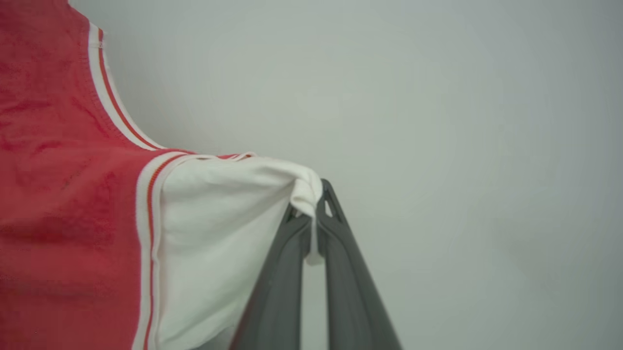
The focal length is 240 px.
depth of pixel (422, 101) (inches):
11
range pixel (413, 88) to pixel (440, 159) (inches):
4
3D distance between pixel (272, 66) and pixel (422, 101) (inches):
7
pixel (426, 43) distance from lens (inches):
10
